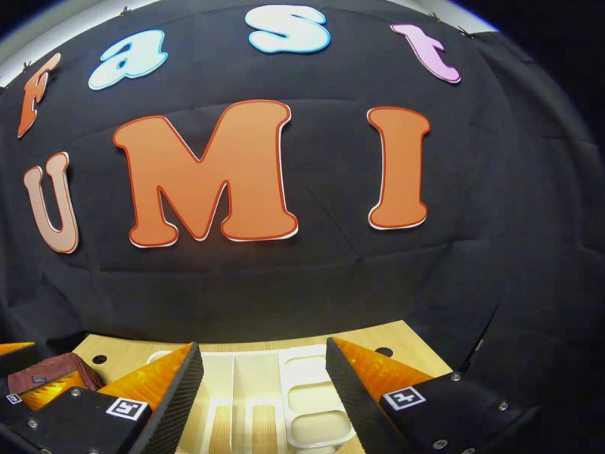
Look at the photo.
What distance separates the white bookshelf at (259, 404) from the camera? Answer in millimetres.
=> 376 millimetres
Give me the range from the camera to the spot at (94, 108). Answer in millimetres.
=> 351 millimetres
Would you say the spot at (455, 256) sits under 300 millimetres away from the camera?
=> no
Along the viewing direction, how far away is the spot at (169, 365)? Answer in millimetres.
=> 95 millimetres
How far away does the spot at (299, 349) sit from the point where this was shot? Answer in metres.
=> 0.380 metres
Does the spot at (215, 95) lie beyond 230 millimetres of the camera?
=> yes
